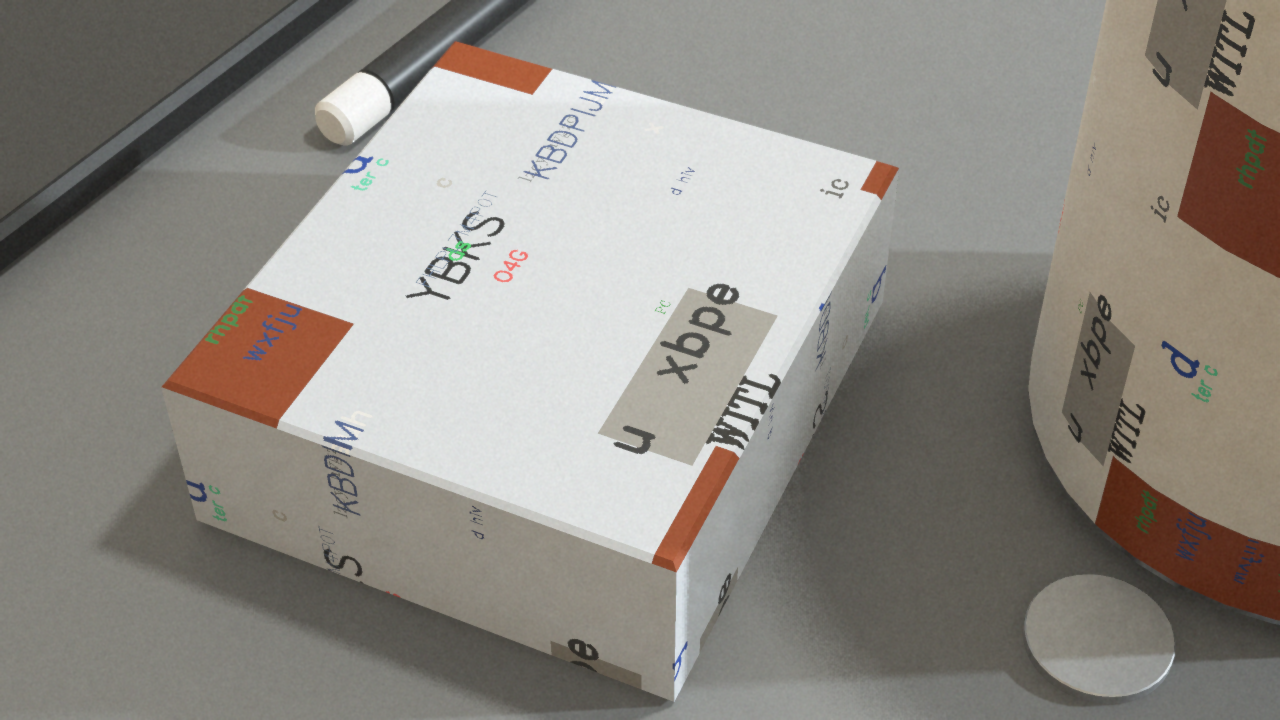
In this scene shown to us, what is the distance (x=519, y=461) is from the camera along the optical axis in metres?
0.234

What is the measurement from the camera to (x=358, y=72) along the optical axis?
1.053ft

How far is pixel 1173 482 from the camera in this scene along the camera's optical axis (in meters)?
0.240

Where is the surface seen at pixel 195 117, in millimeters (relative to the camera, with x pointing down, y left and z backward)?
(-40, 74, -320)

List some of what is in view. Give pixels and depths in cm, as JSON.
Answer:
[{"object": "coin", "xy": [1099, 639], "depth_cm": 24.8}]

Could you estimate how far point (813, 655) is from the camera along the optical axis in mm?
249

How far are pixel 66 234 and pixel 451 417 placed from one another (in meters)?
0.097

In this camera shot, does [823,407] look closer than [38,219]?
Yes

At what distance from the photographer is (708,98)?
32.7 cm

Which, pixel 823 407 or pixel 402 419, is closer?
pixel 402 419

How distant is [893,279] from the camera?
0.973 feet

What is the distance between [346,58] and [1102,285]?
0.151 meters

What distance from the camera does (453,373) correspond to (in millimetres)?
244

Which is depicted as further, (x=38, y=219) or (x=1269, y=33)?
(x=38, y=219)

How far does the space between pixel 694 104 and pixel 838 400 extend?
0.230 ft

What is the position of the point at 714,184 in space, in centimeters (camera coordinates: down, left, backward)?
(-2.4, -1.0, -26.9)

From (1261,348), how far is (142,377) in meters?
0.157

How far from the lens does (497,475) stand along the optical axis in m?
0.233
